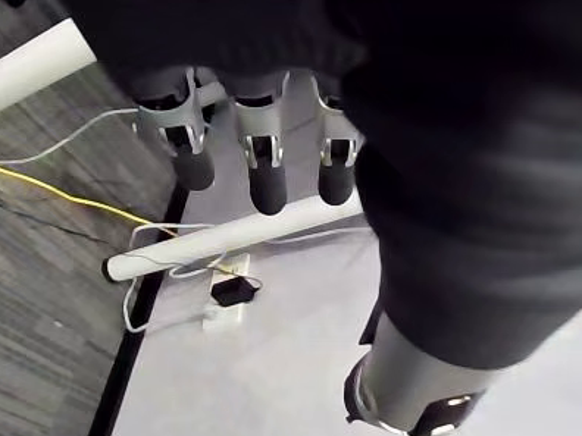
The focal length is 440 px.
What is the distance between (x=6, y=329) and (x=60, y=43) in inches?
17.76

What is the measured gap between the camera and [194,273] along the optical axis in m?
0.955

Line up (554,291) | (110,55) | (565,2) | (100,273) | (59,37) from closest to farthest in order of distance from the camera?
(565,2)
(554,291)
(110,55)
(59,37)
(100,273)

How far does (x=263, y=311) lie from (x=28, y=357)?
1.290ft

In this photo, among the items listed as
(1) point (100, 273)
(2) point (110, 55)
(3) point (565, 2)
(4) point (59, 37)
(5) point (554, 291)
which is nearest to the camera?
(3) point (565, 2)

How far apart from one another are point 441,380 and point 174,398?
2.482 ft

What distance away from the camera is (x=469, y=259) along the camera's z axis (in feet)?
0.232

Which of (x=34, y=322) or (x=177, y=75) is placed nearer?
(x=177, y=75)

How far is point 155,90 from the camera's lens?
11.6 cm

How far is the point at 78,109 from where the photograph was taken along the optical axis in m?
1.004

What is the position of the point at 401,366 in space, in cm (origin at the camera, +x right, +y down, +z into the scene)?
(2.8, 3.7, 10.4)

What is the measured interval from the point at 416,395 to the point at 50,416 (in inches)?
32.35

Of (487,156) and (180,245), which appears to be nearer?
(487,156)

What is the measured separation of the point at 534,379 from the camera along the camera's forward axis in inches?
19.65

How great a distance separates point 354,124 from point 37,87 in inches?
31.21

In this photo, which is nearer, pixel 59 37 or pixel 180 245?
pixel 59 37

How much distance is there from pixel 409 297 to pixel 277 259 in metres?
0.791

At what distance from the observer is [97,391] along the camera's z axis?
83.6 cm

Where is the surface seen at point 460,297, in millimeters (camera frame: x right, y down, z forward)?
(31, 14, 76)

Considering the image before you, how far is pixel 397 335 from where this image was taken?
99 millimetres

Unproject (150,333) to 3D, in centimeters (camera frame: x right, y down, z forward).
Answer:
(-28.2, 23.8, 89.8)

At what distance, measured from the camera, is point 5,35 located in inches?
35.42

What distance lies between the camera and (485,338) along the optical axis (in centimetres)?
8.4
